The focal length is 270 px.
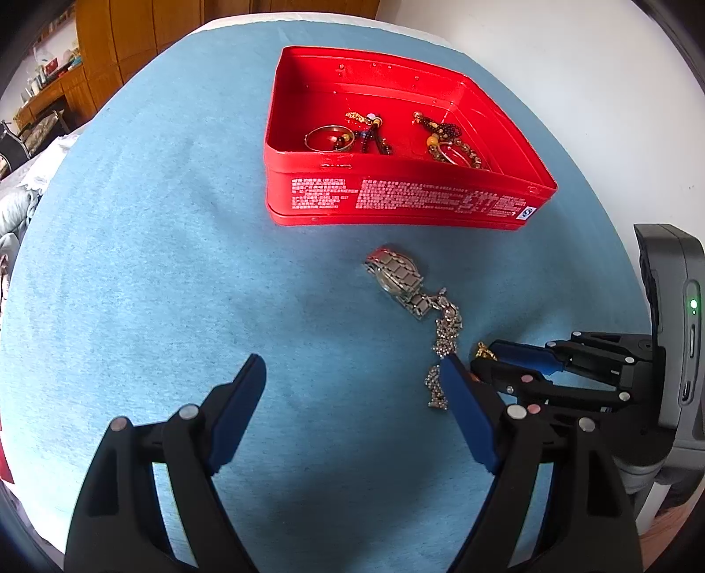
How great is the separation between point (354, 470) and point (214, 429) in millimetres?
99

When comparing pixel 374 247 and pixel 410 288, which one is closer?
pixel 410 288

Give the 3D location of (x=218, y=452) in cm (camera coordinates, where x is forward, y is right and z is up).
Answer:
(6.1, -3.9, -4.6)

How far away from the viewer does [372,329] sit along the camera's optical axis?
166mm

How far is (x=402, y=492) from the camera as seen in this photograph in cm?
12.7

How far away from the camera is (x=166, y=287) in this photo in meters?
0.150

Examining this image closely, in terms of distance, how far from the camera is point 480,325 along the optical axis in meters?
0.183

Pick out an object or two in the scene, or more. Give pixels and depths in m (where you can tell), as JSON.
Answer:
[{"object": "silver watch", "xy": [394, 275], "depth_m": 0.172}, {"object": "silver chain", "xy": [445, 334]}, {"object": "red tin", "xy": [396, 198], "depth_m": 0.176}, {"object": "blue cloth", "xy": [154, 264], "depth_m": 0.154}]

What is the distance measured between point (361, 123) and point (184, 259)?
225 mm

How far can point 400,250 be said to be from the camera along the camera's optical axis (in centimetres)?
19.5

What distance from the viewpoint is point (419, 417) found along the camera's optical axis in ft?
0.487

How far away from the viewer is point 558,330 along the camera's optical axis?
0.197 m

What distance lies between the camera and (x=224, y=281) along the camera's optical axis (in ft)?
0.526

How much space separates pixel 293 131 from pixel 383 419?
259 millimetres

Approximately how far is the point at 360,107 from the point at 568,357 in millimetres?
327

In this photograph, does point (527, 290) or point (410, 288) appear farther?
point (527, 290)

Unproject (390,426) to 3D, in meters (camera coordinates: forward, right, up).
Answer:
(0.144, 0.022, -0.079)

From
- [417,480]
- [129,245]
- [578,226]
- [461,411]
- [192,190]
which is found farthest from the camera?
[578,226]
